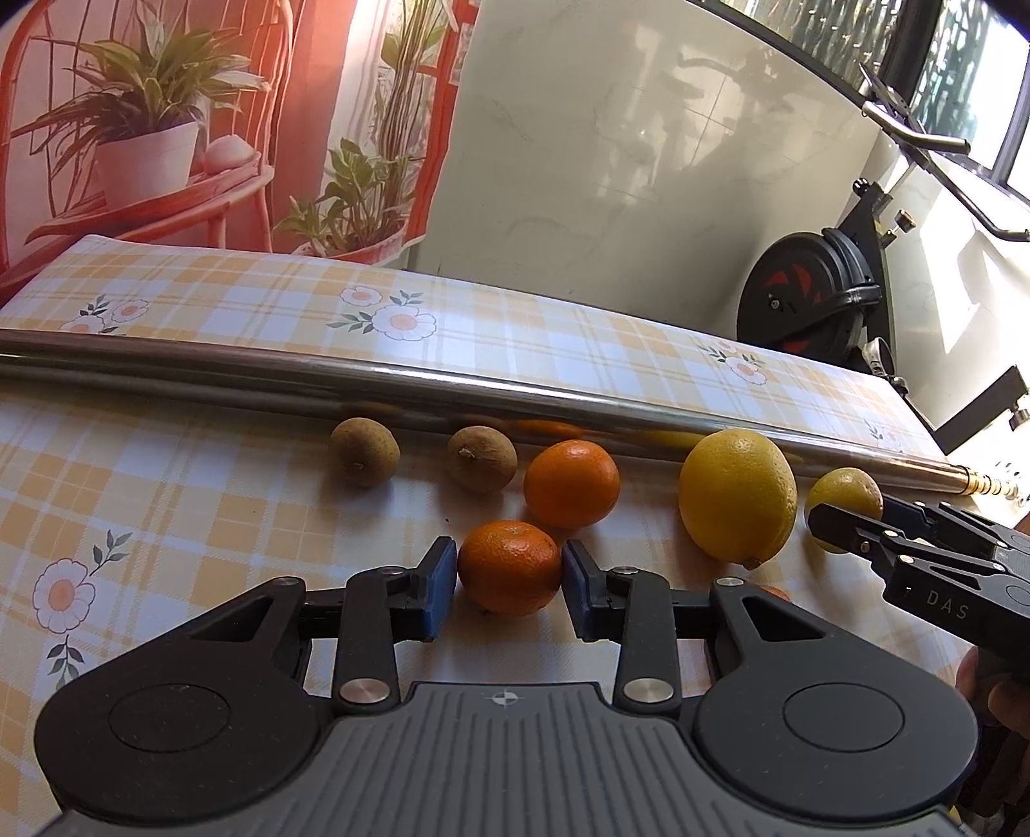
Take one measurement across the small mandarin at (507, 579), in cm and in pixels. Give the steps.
Actual size ≈ 3.0 cm
Endpoints: (502, 614), (516, 521)
Apparent size = √((516 − 502)² + (614 − 521)²) = 94 px
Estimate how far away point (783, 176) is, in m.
1.121
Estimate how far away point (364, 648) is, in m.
0.072
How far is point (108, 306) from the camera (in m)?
0.222
